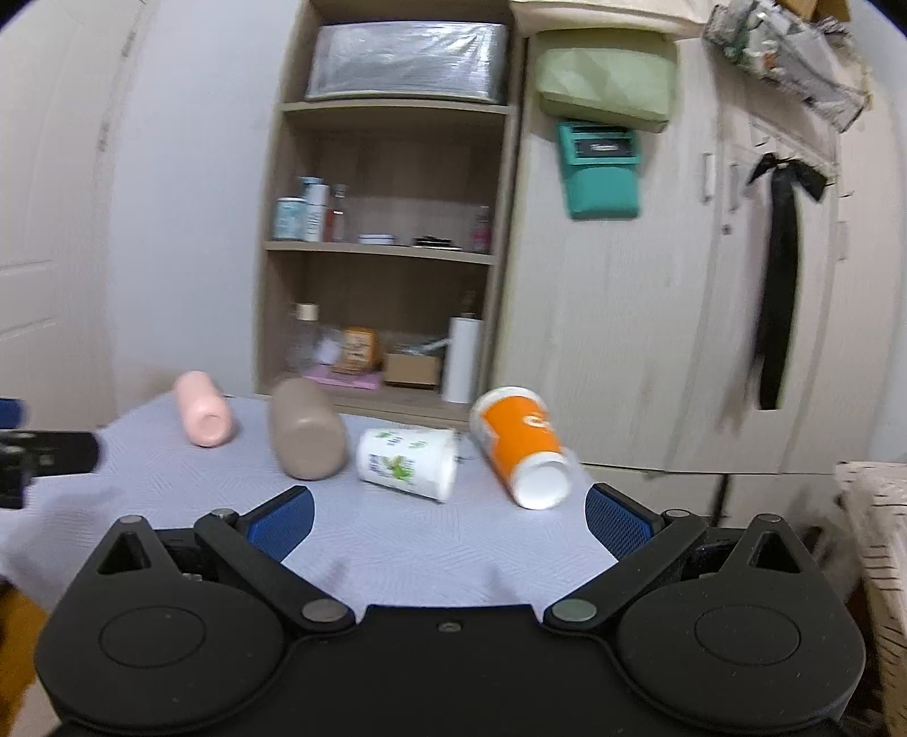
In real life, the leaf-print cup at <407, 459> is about 9.2 cm long.
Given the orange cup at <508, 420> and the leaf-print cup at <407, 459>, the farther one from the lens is the orange cup.
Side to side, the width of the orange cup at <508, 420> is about 7.1 cm.
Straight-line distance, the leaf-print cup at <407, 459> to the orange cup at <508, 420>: 12.7 cm.
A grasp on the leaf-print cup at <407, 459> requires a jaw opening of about 5.9 cm.
